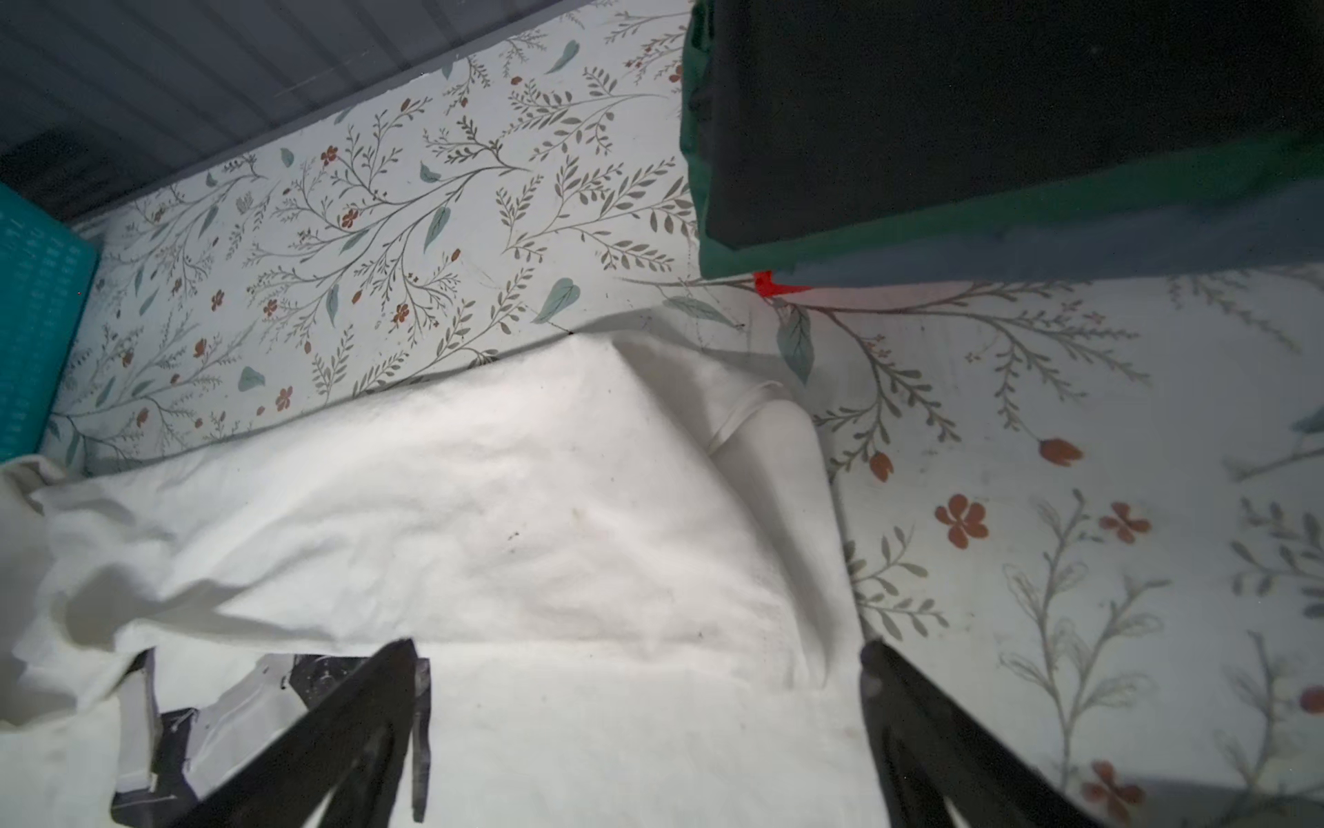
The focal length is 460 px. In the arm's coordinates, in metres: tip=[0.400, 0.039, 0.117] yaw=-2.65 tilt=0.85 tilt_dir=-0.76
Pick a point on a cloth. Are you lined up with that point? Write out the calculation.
Cloth: at (567, 513)
Where the gripper would land, going straight down: (721, 621)
Gap right in the image ≈ -0.072 m
Gap up in the image ≈ 0.043 m
Image right, in the arm's axes = (cos(yaw), sin(yaw)) = (cos(-2.65), sin(-2.65)) = (-0.882, -0.472)
Image up, in the arm's axes = (-sin(yaw), cos(yaw)) = (0.472, -0.882)
Move = gap right × image right + gap up × image up = -0.072 × (-0.882, -0.472) + 0.043 × (0.472, -0.882) = (0.084, -0.004) m
Goal = tip + move = (0.400, 0.039) + (0.084, -0.004) = (0.484, 0.035) m
Distance to move = √(0.084² + (-0.004)²) = 0.084 m
Lined up (within 0.02 m)? 0.084 ≥ 0.02, so no
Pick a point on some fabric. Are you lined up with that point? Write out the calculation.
Fabric: at (1133, 392)
Where the gripper would land, going straight down: (721, 621)
Gap right in the image ≈ 0.148 m
Gap up in the image ≈ 0.071 m
Image right, in the arm's axes = (cos(yaw), sin(yaw)) = (cos(-2.65), sin(-2.65)) = (-0.882, -0.472)
Image up, in the arm's axes = (-sin(yaw), cos(yaw)) = (0.472, -0.882)
Move = gap right × image right + gap up × image up = 0.148 × (-0.882, -0.472) + 0.071 × (0.472, -0.882) = (-0.097, -0.132) m
Goal = tip + move = (0.400, 0.039) + (-0.097, -0.132) = (0.303, -0.093) m
Distance to move = √((-0.097)² + (-0.132)²) = 0.164 m
Lined up (within 0.02 m)? 0.164 ≥ 0.02, so no
